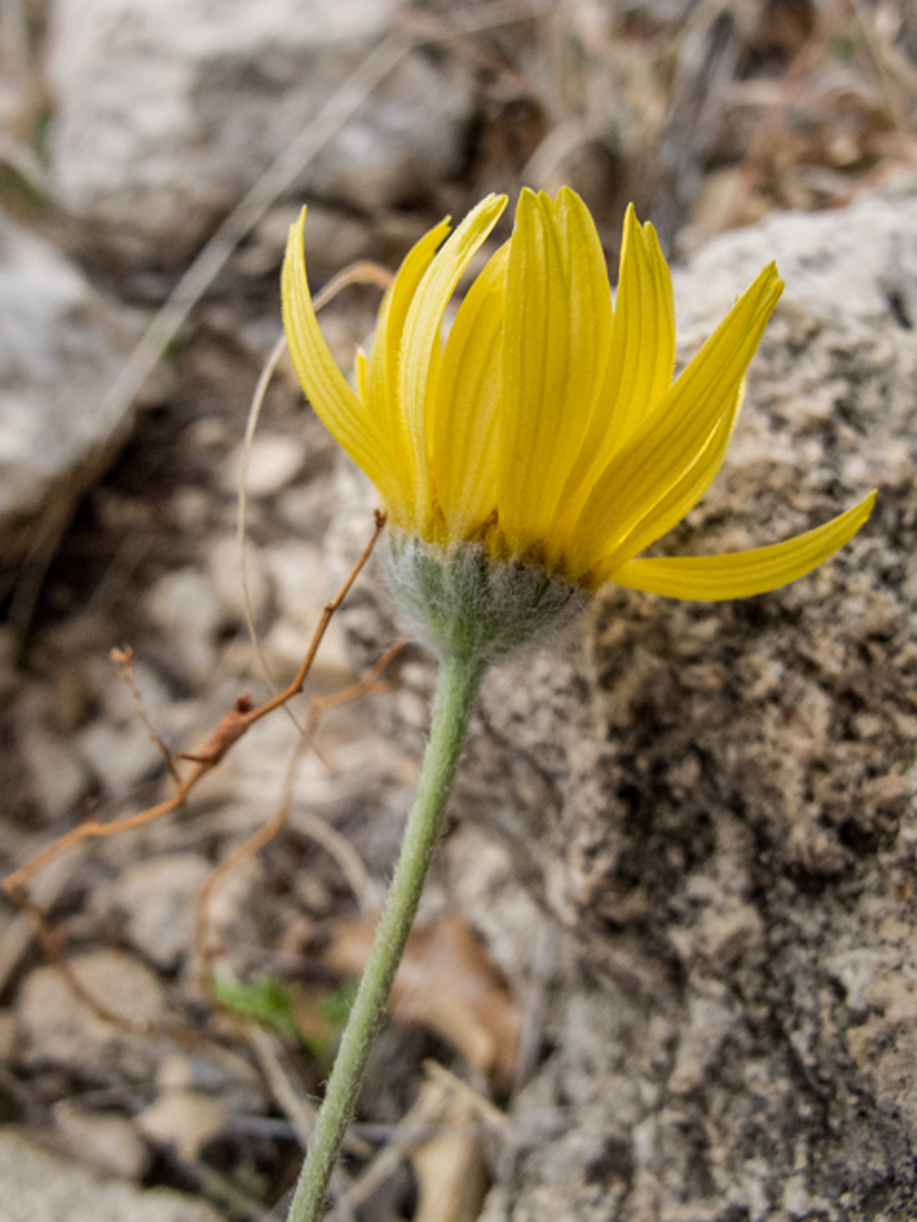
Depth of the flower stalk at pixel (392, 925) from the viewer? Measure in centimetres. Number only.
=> 7.9
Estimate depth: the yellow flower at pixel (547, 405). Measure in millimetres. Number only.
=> 76
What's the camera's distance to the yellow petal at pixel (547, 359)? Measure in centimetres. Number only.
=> 7.5
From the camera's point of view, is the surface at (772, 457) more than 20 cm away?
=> No.
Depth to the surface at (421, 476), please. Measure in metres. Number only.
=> 0.079
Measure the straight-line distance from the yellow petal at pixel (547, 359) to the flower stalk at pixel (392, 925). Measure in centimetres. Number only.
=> 4.0
